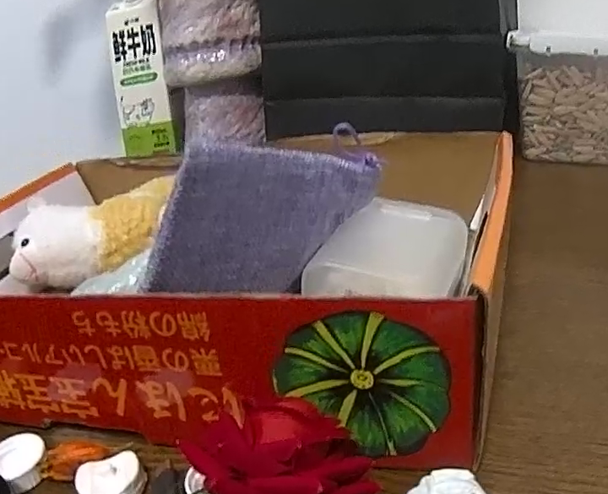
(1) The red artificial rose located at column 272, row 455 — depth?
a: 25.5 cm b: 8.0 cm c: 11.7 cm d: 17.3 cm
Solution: d
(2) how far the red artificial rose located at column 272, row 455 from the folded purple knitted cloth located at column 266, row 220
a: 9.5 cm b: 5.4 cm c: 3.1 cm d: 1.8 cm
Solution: a
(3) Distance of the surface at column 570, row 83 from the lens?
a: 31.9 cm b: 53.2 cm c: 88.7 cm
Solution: b
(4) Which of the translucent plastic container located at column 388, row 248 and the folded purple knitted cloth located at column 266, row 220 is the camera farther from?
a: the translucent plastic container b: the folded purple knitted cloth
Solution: a
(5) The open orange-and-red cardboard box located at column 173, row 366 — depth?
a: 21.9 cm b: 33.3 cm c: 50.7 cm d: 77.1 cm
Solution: a
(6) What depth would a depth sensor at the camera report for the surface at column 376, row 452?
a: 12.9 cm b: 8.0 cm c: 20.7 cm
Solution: c
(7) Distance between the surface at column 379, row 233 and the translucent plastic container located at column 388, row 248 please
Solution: 1.2 cm
